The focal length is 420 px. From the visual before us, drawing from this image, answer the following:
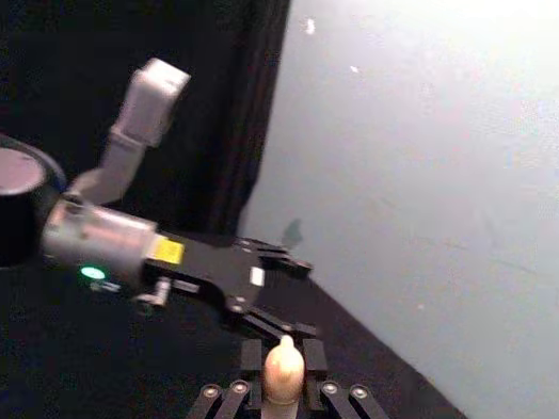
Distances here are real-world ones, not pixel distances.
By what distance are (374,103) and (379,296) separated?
11.77 inches

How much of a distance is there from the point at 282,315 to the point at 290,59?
569 millimetres

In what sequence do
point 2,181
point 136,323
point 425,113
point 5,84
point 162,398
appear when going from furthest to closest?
point 5,84
point 425,113
point 136,323
point 162,398
point 2,181

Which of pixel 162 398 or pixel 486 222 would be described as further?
pixel 486 222

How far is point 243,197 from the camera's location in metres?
1.000

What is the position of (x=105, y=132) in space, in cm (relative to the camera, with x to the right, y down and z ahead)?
(-36.4, -16.0, 86.3)

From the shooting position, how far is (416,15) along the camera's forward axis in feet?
2.010

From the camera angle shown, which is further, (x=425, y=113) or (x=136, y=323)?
(x=425, y=113)

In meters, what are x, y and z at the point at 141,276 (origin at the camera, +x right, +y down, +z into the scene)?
(-0.110, 0.053, 0.327)

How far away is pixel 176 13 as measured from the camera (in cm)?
85.8

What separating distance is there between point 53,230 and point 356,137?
508 millimetres

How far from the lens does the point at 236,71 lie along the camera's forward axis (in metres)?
0.952

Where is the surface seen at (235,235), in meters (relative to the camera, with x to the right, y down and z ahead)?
(-0.109, 0.063, 1.030)

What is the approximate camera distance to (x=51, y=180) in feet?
1.077

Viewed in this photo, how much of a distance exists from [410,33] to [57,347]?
1.994 feet

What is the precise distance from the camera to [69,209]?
30.5 centimetres

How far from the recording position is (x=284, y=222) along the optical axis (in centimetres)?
86.4

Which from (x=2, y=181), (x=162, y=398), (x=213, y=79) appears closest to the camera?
(x=2, y=181)

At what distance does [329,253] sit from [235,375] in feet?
1.118

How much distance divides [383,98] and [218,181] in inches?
17.61

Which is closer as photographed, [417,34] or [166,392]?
[166,392]

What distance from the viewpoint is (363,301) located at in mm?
644

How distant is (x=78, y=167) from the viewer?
0.859m
